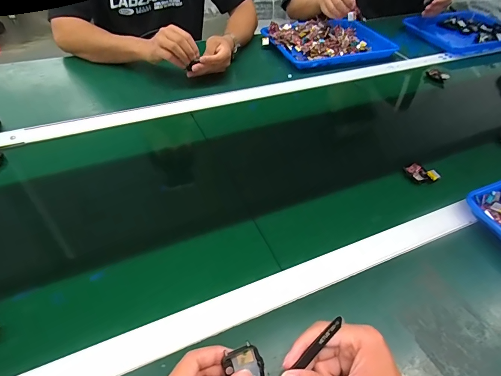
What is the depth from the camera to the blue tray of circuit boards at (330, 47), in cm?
92.8
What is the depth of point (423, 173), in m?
0.566
